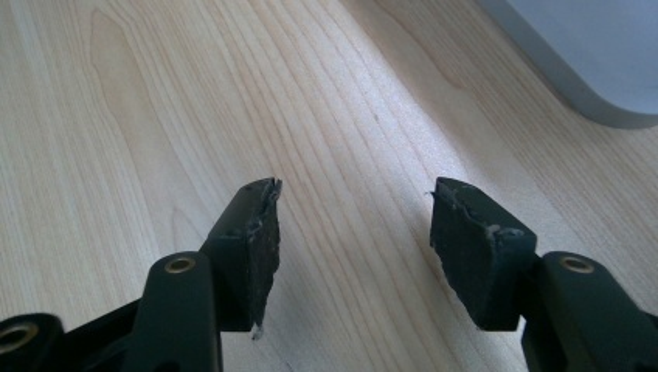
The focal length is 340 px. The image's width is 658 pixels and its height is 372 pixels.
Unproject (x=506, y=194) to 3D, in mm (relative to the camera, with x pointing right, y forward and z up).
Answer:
(65, 122, -3)

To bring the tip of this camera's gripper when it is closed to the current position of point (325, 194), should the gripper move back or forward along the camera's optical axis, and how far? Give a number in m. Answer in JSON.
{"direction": "forward", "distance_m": 0.023}

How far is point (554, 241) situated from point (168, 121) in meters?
0.167

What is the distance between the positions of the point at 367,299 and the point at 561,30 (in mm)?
122

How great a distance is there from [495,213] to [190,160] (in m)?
0.126

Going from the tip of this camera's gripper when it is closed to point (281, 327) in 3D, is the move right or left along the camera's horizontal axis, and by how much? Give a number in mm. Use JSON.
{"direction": "left", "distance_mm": 26}

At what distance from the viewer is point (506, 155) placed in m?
0.125

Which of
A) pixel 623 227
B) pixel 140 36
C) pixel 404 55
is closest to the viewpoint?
pixel 623 227

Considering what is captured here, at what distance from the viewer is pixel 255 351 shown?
127 millimetres

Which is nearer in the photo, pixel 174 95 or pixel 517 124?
pixel 517 124

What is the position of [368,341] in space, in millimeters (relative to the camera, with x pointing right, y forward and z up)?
(14, 120, -56)

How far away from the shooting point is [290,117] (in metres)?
0.146

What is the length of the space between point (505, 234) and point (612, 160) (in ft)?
0.275

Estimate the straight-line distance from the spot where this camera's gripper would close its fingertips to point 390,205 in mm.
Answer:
23

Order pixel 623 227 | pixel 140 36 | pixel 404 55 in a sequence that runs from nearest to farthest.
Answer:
1. pixel 623 227
2. pixel 404 55
3. pixel 140 36

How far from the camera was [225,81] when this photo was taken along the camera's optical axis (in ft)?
0.514

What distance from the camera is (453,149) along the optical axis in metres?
0.129

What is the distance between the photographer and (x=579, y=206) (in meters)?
0.117

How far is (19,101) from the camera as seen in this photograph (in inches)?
7.12

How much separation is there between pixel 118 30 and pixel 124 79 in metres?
0.031

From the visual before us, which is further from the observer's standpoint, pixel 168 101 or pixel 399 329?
pixel 168 101

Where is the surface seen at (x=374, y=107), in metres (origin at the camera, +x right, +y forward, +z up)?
(0.019, 0.139, 0.032)

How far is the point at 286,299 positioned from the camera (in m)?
0.129

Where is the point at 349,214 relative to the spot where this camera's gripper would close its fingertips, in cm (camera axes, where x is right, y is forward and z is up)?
(0.0, 1.9, -0.5)

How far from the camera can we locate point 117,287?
145mm

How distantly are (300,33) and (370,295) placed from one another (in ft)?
0.387
